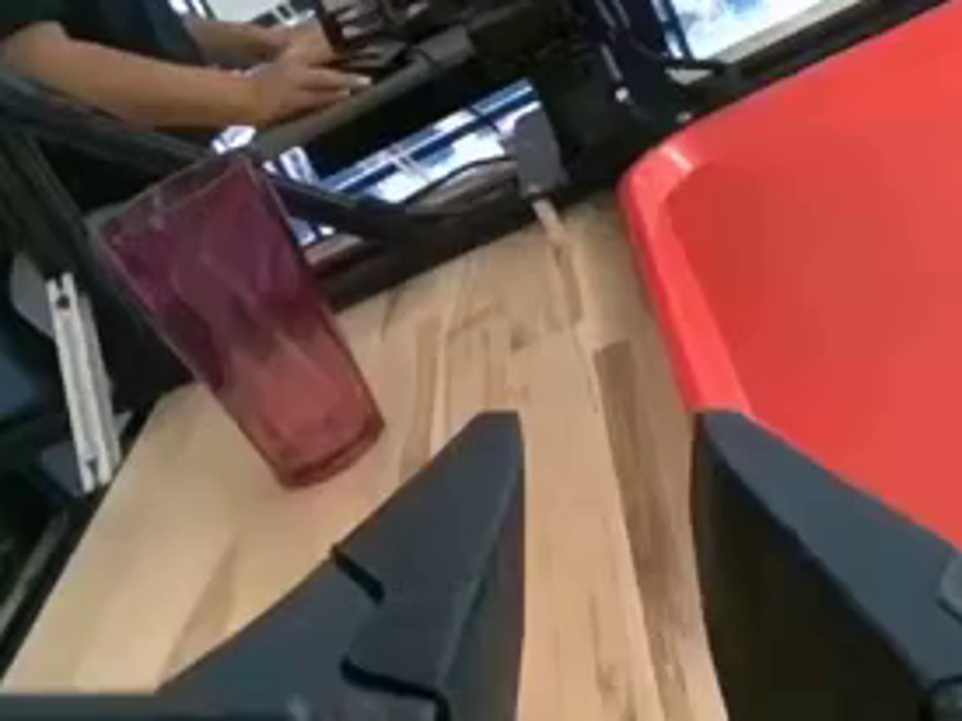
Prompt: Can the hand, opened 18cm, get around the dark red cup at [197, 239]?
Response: Yep.

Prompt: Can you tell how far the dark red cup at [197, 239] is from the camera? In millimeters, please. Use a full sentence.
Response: The dark red cup at [197, 239] sits 520mm from the camera.

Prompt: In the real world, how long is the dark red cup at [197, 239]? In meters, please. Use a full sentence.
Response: The true length of the dark red cup at [197, 239], not its pixel size, is 0.17m.

